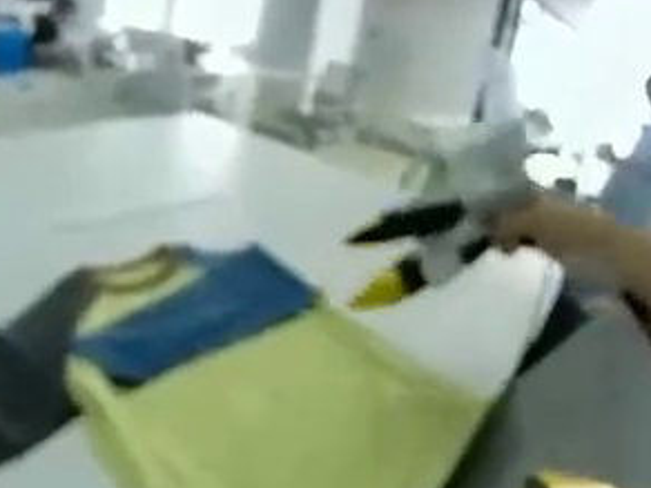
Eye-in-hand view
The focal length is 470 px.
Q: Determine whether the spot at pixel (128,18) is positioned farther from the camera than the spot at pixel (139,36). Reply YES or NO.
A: YES
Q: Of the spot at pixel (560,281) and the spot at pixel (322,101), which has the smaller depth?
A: The spot at pixel (560,281)
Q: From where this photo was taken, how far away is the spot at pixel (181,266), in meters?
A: 0.577 metres
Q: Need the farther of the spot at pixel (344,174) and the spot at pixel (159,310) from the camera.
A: The spot at pixel (344,174)
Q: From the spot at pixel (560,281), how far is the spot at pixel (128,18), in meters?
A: 6.129 metres
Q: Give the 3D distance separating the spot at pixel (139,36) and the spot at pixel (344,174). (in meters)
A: 1.982 metres
